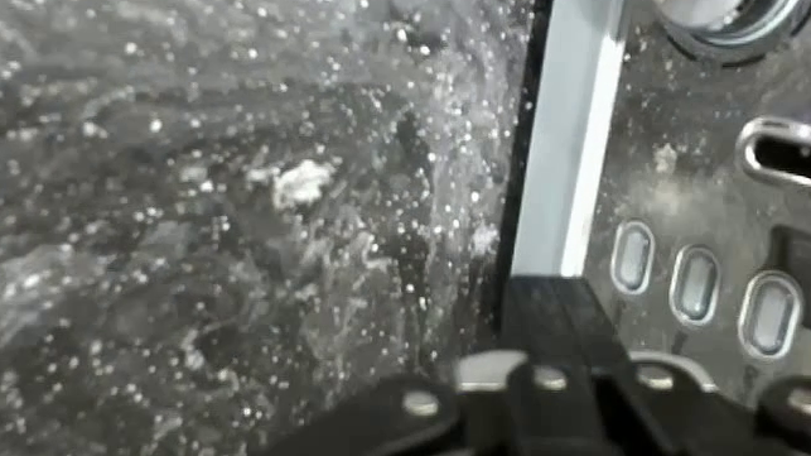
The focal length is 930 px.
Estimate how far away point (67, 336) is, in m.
0.186
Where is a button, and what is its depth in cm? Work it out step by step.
Location: (698, 276)
Opposite edges: (691, 325), (699, 247)
Size in pixels = sqrt((699 - 691)**2 + (325 - 247)**2) = 78 px
Physical size ~ 1.6 cm
Distance = focal length * physical size / size in pixels = 930 * 1.6 / 78 = 19.1 cm
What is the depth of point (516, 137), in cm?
23.1
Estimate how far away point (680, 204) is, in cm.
19.0
